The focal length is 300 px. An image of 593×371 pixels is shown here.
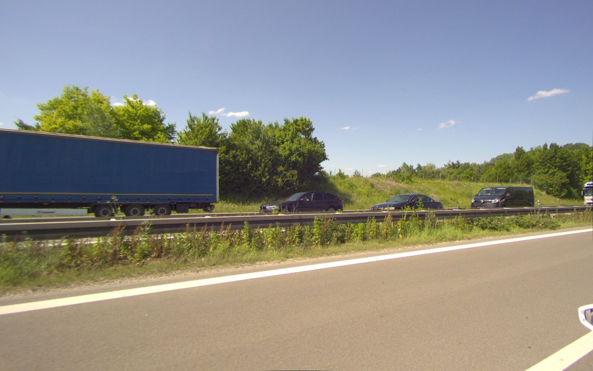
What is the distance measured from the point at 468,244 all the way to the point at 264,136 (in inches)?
1104

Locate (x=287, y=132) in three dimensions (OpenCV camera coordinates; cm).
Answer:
(-150, -690, 3963)

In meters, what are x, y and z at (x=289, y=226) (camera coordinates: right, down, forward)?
(-0.23, 0.96, 7.86)

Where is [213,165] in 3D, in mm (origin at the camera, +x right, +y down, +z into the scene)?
(-5023, -1255, 17988)

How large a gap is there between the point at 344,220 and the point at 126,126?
30023mm

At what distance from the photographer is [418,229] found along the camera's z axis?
981 cm

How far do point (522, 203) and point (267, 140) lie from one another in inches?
936

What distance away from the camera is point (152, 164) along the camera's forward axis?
16275 mm

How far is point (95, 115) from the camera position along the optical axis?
27031 millimetres

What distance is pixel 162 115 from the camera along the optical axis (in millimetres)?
37252

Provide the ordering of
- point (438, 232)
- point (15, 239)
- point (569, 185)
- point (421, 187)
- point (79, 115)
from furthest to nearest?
1. point (569, 185)
2. point (421, 187)
3. point (79, 115)
4. point (438, 232)
5. point (15, 239)

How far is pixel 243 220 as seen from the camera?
7019mm

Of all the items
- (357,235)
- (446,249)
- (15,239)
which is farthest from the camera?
(357,235)

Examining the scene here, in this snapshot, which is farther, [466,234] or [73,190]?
[73,190]

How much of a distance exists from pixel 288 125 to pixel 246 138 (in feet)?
37.7

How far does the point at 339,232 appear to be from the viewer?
8.41m

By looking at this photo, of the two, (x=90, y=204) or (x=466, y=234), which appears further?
(x=90, y=204)

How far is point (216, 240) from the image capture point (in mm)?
6803

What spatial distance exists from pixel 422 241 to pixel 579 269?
3.29m

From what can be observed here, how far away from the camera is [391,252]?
22.7 feet

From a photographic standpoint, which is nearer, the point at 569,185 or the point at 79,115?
the point at 79,115

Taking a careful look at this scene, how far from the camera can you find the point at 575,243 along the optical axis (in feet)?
28.3

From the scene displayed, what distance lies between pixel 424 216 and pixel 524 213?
8382mm
